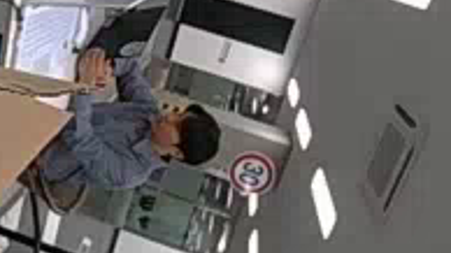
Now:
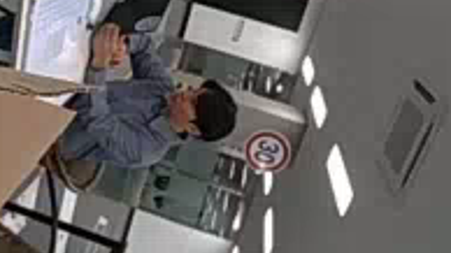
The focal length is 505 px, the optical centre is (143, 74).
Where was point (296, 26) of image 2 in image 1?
[281, 48]
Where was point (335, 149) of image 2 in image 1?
[319, 172]
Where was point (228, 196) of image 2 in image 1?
[214, 217]
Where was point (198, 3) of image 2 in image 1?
[185, 24]
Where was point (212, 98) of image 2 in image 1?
[196, 122]
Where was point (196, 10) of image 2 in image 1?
[183, 31]
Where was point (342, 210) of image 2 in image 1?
[326, 232]
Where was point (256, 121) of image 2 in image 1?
[241, 143]
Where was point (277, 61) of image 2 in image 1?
[263, 82]
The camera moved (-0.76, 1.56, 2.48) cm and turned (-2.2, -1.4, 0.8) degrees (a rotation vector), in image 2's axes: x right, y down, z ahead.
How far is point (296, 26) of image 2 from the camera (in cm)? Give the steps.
In image 1: (281, 48)
Lens distortion: small
Without the rotation = (281, 48) rotated by (2.2, 1.4, -0.8) degrees = (294, 26)
Parallax in x = 294 - 296 = -2 px, too small to triangulate
Estimated depth ≈ 997.9 cm
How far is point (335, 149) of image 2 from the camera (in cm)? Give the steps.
In image 1: (319, 172)
Lens distortion: small
Without the rotation = (319, 172) rotated by (2.2, 1.4, -0.8) degrees = (333, 150)
Parallax in x = 333 - 335 = -2 px, too small to triangulate
Estimated depth ≈ 590.9 cm
